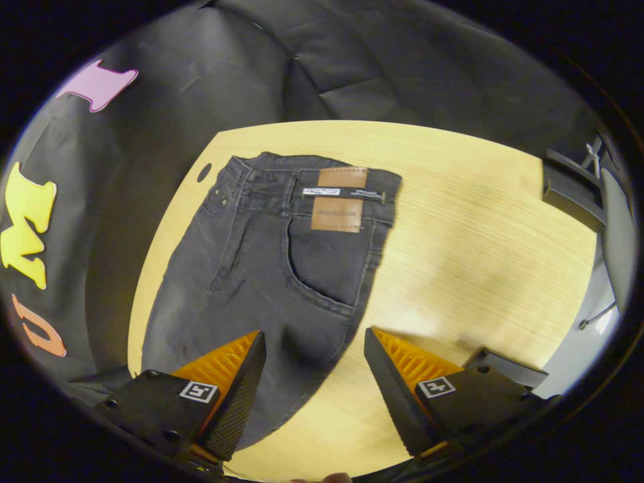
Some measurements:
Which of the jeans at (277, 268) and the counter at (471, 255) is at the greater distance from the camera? The jeans
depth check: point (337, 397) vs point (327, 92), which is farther Point (327, 92)
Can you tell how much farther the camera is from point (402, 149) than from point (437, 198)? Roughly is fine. Around 3 cm
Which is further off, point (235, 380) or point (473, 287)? Point (473, 287)
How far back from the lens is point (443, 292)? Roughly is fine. Around 12 cm
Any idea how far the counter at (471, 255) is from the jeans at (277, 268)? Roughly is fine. Around 16 cm
